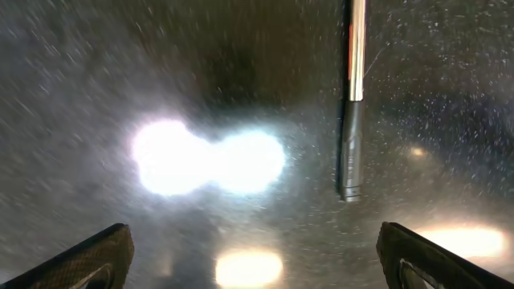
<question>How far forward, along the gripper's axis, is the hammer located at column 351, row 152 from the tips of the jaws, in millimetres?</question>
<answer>101</answer>
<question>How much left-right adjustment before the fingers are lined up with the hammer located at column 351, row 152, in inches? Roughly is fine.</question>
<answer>right: 3</answer>
